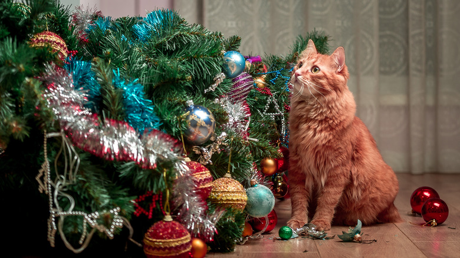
Input: Order the blue bauble with pattern at [199, 124] and the purple ornament at [240, 87] by distance to the camera: which is closest?
(A) the blue bauble with pattern
(B) the purple ornament
Output: (A)
Input: Order the silver tinsel garland at [112, 148] and the glittered gold bauble at [228, 194] by distance to the camera: which is closest?
(A) the silver tinsel garland
(B) the glittered gold bauble
Output: (A)
Input: Order the red christmas ornament at [201, 178] and the surface at [308, 135] by distance to the camera: which is closest?
(A) the surface at [308, 135]
(B) the red christmas ornament at [201, 178]
Output: (B)
Input: Compare the depth of the surface at [163, 23] and the red glitter bauble at [50, 43]. Which is farther?
(A) the surface at [163, 23]
(B) the red glitter bauble at [50, 43]
Output: (A)
Input: In three-dimensional space, how far apart are the blue bauble with pattern at [199, 124] and the surface at [308, 135]?
(A) 0.05 metres
(B) 0.36 metres
(C) 0.10 metres
(D) 0.19 metres
Output: (B)
Input: Measure the straight-line distance from the surface at [153, 110] to the silver tinsel garland at [112, 148].
(A) 0.27 metres
(B) 0.16 metres
(C) 0.09 metres
Output: (B)
Input: quick q: the surface at [153, 110] under 2 metres from the cam?
(A) No
(B) Yes
Output: (B)
Input: Along the viewing direction, how far away is the surface at [246, 162]?
(A) 1.49 metres
(B) 0.44 metres
(C) 2.75 metres
(D) 0.81 metres
Output: (A)
